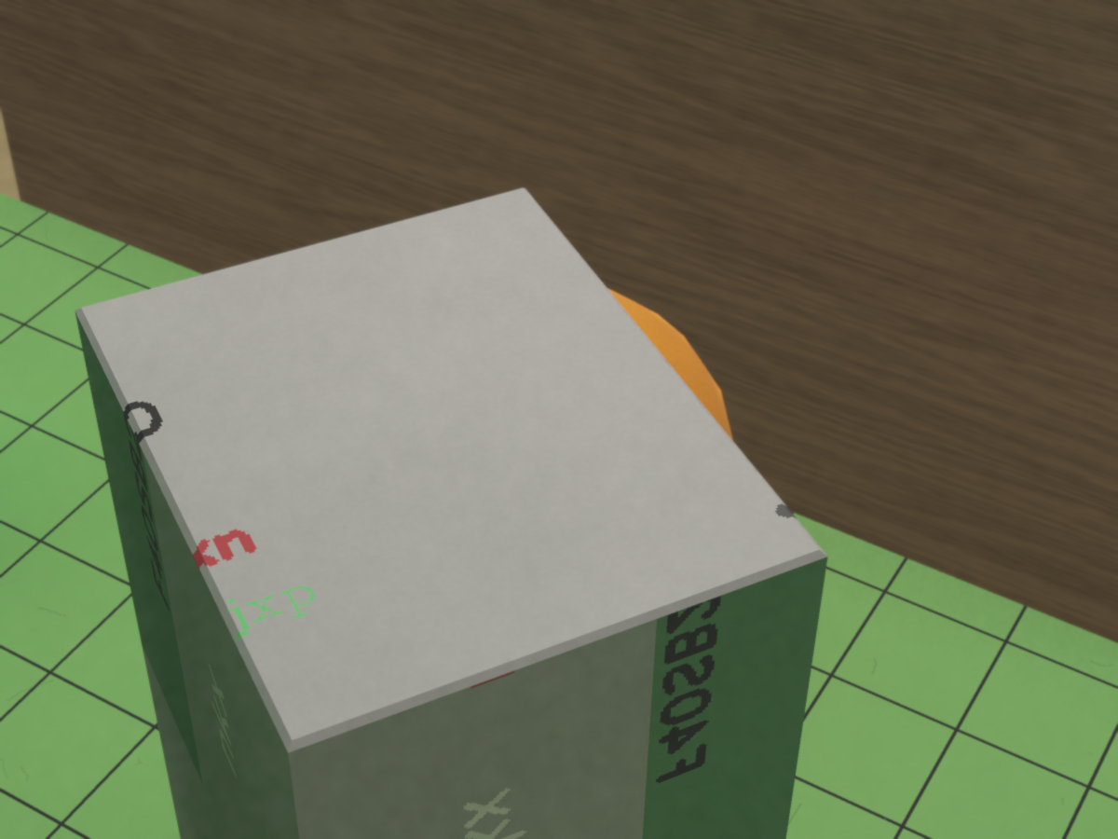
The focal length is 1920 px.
Q1. From this vantage point, how far off is point <689, 202>? Say it as you would aloud.
A1. five hundred sixty-nine millimetres

Q2. quick check: point <304, 237> or point <304, 308> closer to cam?
A2. point <304, 308>

Q3. What is the true 3D distance from point <736, 773> to point <304, 237>? Say it as you would aloud.
A3. four hundred fifty millimetres

Q4. Compared with point <395, 216>, is point <736, 773> closer to the camera?
A4. yes

Q5. What depth does the camera see point <104, 404> at? Say it as you would aloud.
A5. two hundred sixty-one millimetres

Q6. Find the depth of point <740, 663>. Say it as you would aloud.
A6. two hundred thirty-four millimetres

Q7. How far from point <689, 202> is point <304, 308>? Say it as you would aloud.
A7. three hundred twenty millimetres

Q8. how far between point <104, 404> and point <395, 216>
Say it as you would aloud.
A8. three hundred eighty-five millimetres

